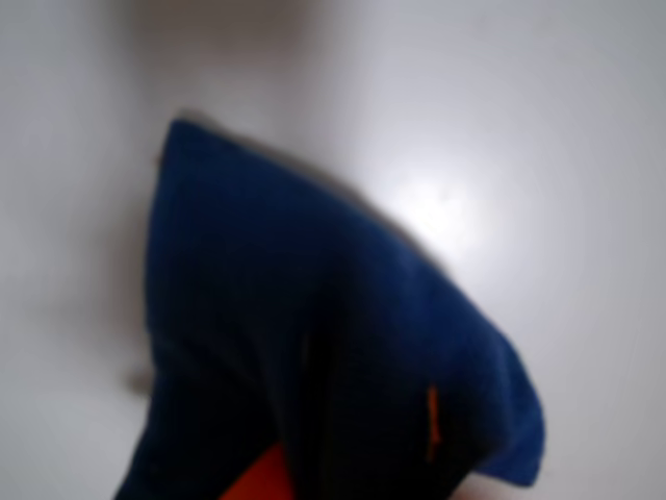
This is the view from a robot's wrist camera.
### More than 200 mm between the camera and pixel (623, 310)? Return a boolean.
False

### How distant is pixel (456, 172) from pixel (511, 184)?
The distance is about 12 mm.

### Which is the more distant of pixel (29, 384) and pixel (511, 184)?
That would be pixel (29, 384).

